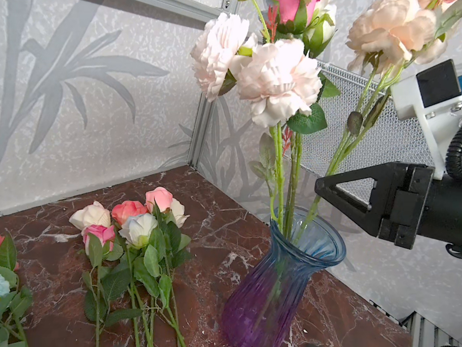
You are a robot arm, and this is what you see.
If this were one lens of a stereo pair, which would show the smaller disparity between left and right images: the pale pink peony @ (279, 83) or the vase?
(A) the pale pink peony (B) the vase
B
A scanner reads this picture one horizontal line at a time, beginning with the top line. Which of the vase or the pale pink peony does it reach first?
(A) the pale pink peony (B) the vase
A
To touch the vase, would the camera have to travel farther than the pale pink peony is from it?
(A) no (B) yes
B
